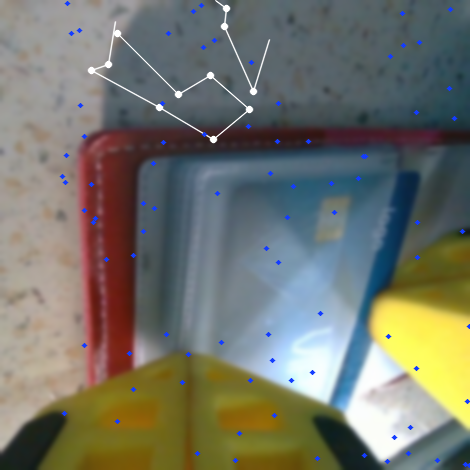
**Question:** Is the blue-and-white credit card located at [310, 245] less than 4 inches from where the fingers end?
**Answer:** yep

